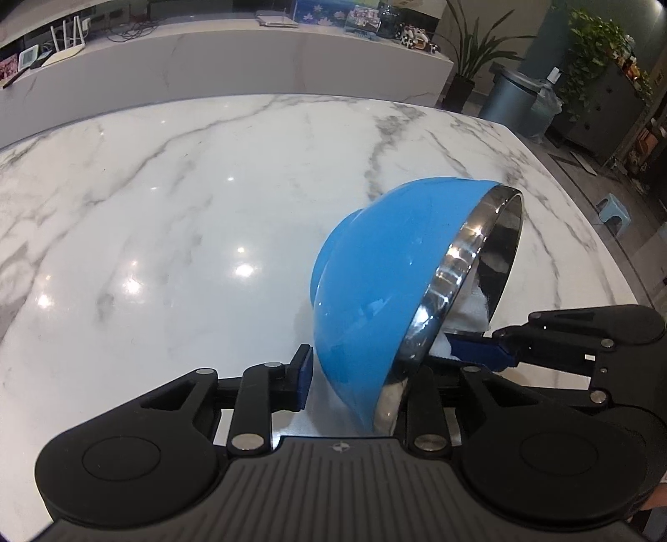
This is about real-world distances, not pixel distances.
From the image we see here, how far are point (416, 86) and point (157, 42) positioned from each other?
118.3cm

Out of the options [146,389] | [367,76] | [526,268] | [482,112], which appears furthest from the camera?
[482,112]

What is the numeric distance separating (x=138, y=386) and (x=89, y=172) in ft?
0.713

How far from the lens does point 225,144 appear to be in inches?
10.62

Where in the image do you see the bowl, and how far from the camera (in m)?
[396,278], 0.090 m

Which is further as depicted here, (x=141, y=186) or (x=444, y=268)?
(x=141, y=186)

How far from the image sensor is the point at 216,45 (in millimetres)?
870

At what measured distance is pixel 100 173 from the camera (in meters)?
0.217

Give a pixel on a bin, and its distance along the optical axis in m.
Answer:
(512, 104), 1.308 m

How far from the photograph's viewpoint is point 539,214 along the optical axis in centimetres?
34.8

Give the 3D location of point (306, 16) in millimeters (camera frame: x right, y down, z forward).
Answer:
(-148, -1169, 1022)

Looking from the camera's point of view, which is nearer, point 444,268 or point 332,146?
point 444,268

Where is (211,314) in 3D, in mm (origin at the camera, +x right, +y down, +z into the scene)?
(-78, 22, 179)

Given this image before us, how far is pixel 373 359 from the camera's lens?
89 mm

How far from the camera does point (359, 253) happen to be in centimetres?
10.4

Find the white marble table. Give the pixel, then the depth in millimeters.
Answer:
(187, 208), 218 millimeters

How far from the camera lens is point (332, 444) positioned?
0.062 meters

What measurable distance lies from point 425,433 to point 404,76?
1551mm

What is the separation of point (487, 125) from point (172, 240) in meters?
0.548

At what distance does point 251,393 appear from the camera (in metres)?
0.081
